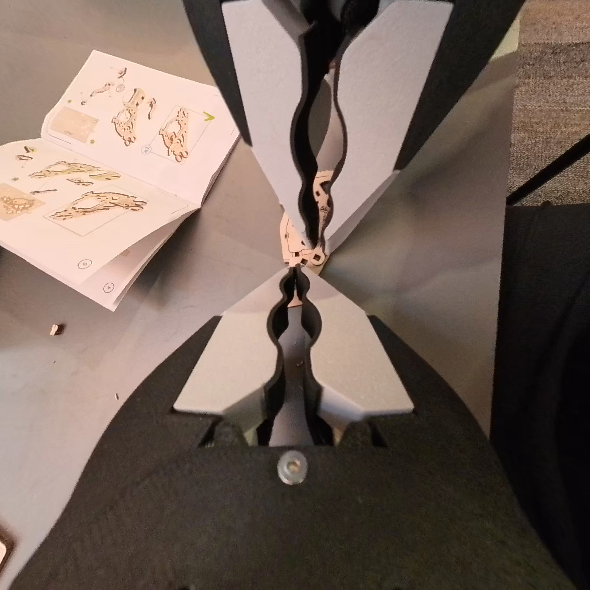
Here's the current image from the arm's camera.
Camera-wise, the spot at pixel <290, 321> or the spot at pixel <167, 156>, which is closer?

the spot at pixel <290, 321>

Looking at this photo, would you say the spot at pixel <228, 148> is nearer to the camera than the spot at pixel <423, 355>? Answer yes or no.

no

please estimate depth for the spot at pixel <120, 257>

~153 mm

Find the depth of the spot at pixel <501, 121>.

~152 mm

